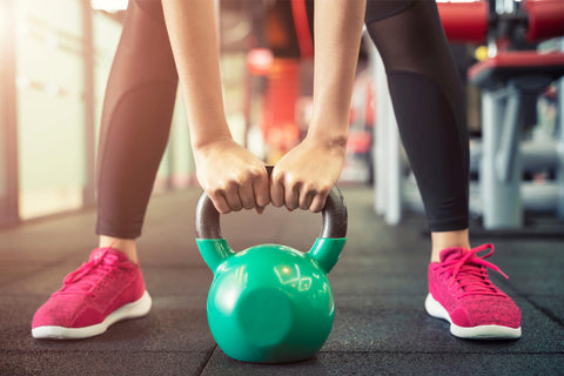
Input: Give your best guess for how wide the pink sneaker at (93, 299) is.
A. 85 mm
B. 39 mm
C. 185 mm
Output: A
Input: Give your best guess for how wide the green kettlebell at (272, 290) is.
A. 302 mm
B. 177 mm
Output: B
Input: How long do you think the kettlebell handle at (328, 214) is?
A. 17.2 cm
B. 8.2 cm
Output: A
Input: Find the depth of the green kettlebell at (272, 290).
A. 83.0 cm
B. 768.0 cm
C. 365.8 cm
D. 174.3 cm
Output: A
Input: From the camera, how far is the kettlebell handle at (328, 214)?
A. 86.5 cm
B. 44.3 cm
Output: A
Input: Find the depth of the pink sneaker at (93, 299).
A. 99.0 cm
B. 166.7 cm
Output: A
